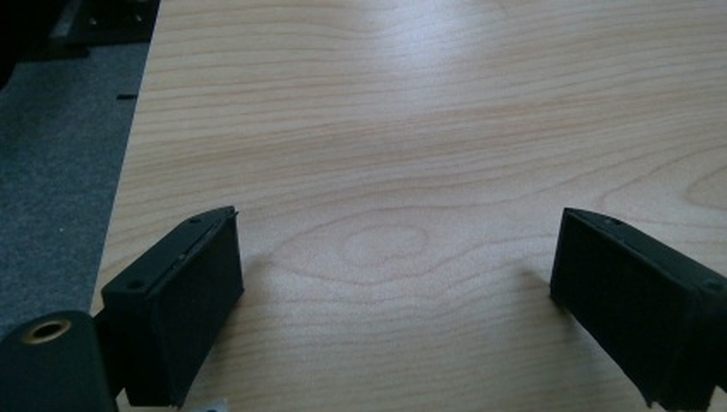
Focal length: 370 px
(1) What depth would a depth sensor at the camera report for the surface at (x=614, y=395)?
Solution: 8.7 cm
(2) Which one is closer up, the surface at (x=460, y=395) or the surface at (x=655, y=270)?
Solution: the surface at (x=655, y=270)
(3) Please identify which of the surface at (x=571, y=179) and the surface at (x=55, y=81) is nearest the camera.
Solution: the surface at (x=571, y=179)
(4) Can you tell how far the surface at (x=67, y=47) is from the camera?
Solution: 117.4 cm
(5) Looking at this photo, what's the depth of the surface at (x=138, y=43)?
Solution: 117.6 cm
(6) Not the pixel distance, the real one: how far is the surface at (x=460, y=395) from the surface at (x=138, y=43)?
Solution: 143.0 cm
